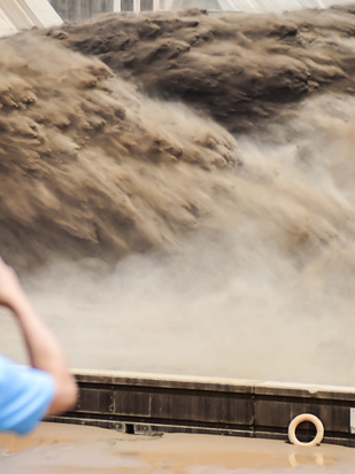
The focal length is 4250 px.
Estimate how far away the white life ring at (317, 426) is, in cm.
3020.5
